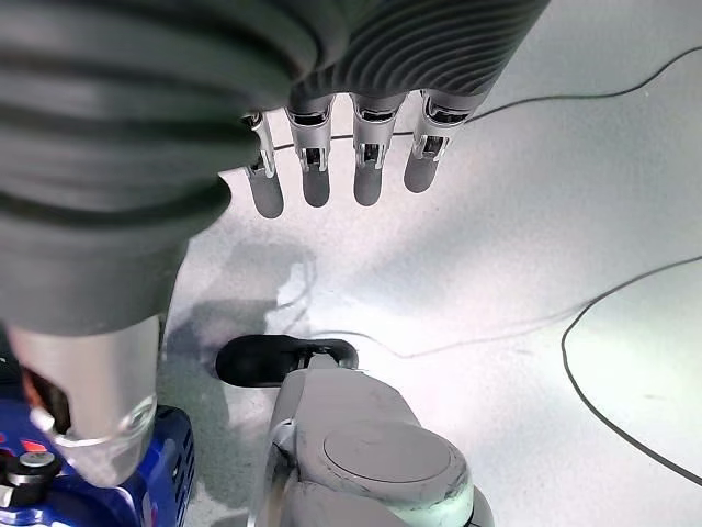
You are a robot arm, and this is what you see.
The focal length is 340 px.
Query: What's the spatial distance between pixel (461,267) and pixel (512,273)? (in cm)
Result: Approx. 8.6 cm.
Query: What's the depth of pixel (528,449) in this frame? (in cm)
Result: Approx. 54.6 cm.
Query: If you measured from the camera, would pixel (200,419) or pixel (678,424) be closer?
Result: Pixel (200,419).
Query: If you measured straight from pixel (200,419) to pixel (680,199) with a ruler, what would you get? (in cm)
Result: Approx. 88.3 cm.
